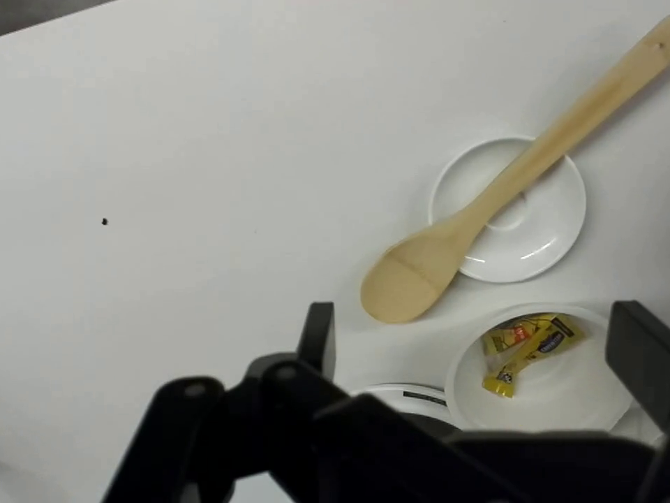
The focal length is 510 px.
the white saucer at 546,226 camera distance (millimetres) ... 396
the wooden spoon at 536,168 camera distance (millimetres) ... 368
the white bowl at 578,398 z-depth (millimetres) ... 452
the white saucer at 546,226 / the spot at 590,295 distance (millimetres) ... 83
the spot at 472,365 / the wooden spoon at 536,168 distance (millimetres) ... 194
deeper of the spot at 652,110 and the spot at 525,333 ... spot at 525,333
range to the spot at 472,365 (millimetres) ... 465
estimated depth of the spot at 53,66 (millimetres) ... 411
